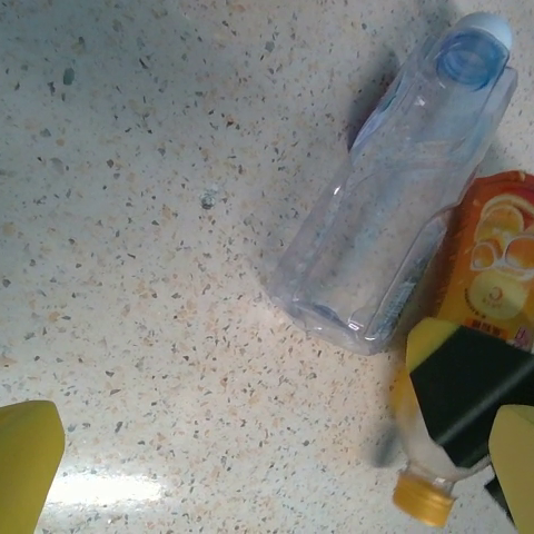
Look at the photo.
Prompt: Can you tell me the distance from the gripper's fingers to the blue-capped bottle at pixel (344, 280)? Use a full sentence.
Response: The blue-capped bottle lies roughly 8.8 cm from the fingertips.

